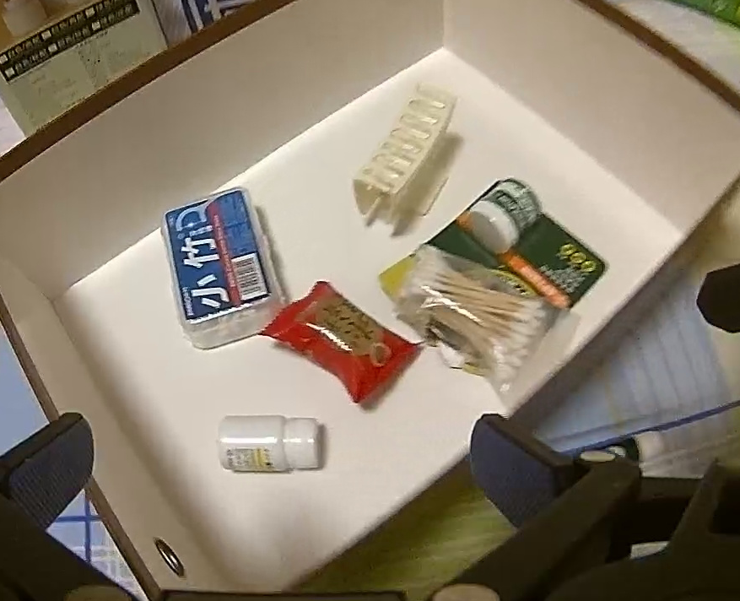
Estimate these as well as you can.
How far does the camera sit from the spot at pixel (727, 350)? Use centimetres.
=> 33.2
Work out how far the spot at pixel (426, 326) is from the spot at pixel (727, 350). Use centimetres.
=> 18.6
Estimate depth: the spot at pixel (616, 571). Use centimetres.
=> 6.7
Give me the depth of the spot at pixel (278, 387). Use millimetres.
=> 341
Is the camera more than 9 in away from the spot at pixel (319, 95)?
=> yep
